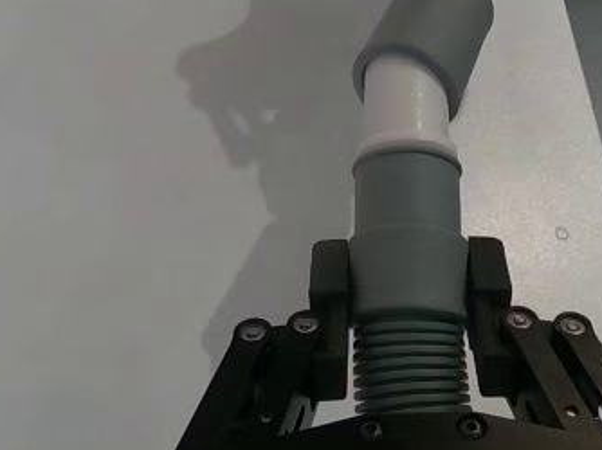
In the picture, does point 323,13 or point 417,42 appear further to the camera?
point 323,13

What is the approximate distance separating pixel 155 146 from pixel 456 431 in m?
0.163

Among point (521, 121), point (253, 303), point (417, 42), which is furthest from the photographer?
point (521, 121)

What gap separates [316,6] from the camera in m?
0.292

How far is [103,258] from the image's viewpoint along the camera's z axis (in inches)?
8.73

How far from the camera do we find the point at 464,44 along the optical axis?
18.5 centimetres

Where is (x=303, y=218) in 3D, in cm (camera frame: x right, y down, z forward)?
(0.1, -0.2, 24.4)

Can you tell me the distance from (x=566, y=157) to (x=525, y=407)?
0.537 ft

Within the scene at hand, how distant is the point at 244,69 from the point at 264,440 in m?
0.181

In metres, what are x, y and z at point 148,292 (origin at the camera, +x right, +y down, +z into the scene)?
(-0.045, 0.020, 0.219)

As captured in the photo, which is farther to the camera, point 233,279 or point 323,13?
point 323,13

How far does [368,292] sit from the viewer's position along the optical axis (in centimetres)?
15.8

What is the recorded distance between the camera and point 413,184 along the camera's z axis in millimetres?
164

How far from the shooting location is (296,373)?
0.143 metres

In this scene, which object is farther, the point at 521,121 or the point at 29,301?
the point at 521,121

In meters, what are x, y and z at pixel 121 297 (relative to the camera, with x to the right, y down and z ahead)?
(-0.052, 0.021, 0.216)

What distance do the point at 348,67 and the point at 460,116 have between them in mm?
49

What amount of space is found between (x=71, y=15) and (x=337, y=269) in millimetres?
167

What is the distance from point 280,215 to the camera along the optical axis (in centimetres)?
24.3

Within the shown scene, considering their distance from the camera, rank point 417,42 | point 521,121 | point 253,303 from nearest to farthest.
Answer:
point 417,42, point 253,303, point 521,121

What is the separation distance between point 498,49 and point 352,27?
0.212 feet

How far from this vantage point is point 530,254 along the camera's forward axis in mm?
255

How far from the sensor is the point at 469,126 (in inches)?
10.94
